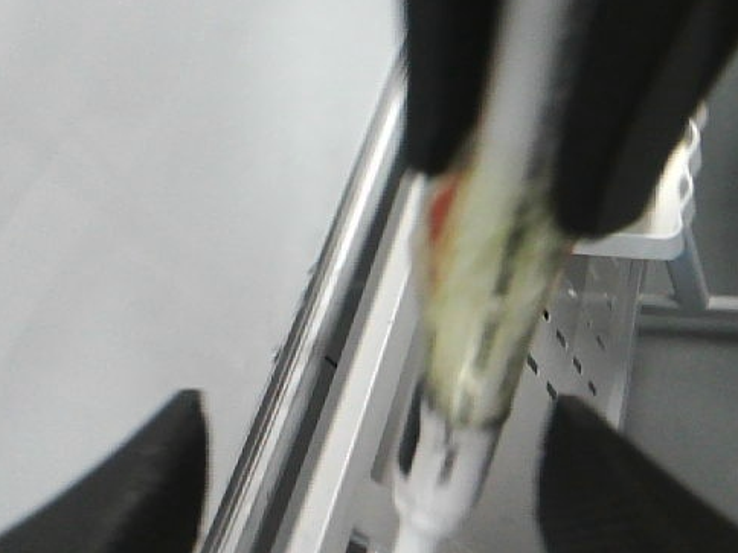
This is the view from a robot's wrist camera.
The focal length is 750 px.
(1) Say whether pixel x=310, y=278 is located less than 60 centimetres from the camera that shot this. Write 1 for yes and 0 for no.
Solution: 1
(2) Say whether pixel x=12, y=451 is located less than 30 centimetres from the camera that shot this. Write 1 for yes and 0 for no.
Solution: 1
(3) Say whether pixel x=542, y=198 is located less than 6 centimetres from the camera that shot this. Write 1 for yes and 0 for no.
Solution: 0
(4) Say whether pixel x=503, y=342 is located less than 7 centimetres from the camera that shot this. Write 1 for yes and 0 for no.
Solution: 0
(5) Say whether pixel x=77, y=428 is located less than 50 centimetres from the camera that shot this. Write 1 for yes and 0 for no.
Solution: 1
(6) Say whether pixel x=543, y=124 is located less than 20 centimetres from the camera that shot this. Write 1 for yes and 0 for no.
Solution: 1
